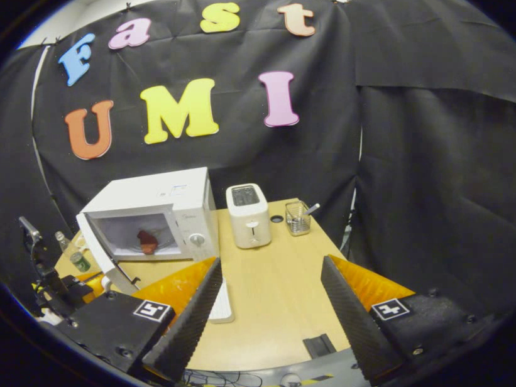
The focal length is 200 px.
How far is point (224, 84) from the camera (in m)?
0.830
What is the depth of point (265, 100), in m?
0.880
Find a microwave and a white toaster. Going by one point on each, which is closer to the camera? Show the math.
Microwave: pixel (148, 219), depth ≈ 61.2 cm
White toaster: pixel (246, 198), depth ≈ 70.1 cm
Compare the depths: 61.2 < 70.1
Closer: microwave
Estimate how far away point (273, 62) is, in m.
0.815
